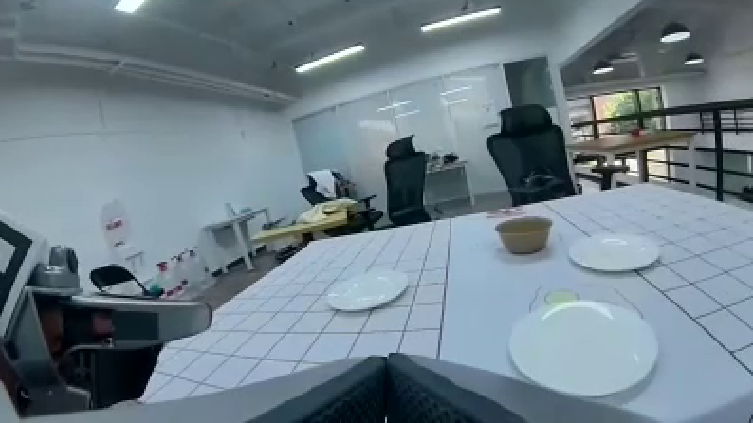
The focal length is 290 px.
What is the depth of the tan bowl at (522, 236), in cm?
55.1
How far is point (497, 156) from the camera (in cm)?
161.1
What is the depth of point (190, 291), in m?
3.058
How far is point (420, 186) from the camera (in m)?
2.217
